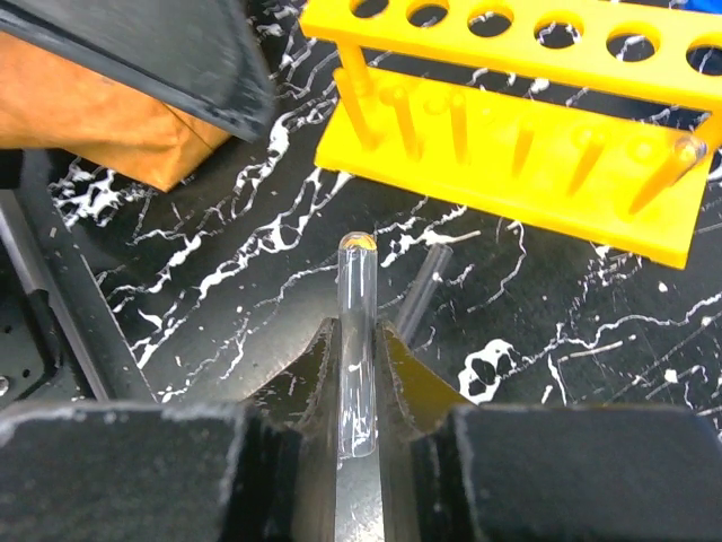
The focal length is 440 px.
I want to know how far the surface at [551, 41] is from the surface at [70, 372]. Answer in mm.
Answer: roughly 409 mm
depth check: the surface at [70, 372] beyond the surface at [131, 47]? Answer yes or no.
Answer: yes
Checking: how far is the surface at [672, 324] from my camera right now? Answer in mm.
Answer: roughly 240 mm
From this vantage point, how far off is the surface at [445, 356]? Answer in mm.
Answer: roughly 262 mm
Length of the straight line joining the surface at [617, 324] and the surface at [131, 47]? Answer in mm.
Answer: roughly 257 mm
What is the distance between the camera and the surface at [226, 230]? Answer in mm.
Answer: roughly 316 mm
